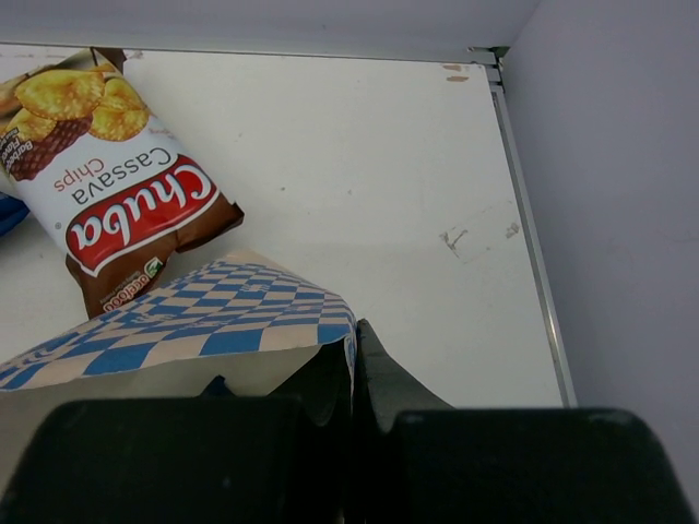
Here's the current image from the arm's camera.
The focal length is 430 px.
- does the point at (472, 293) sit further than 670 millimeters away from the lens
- no
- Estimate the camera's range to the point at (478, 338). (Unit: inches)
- 18.4 inches, roughly.
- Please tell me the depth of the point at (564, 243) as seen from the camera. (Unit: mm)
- The depth is 523 millimeters.
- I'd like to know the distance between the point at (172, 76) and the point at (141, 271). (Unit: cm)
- roughly 27.5 centimeters
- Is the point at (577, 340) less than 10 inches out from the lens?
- no
